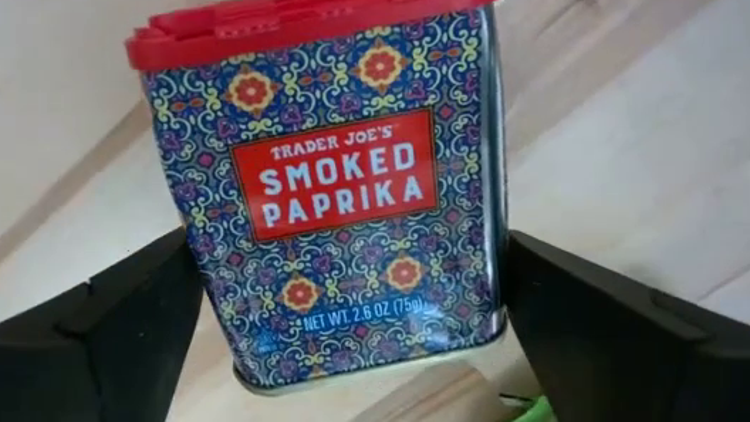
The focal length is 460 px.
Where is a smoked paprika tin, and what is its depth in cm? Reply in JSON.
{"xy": [321, 85], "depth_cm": 7.9}
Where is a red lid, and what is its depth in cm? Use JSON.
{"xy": [313, 12], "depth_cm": 7.6}
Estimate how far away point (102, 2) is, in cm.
11.4
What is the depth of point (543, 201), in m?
0.14
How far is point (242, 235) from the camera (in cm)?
9.0
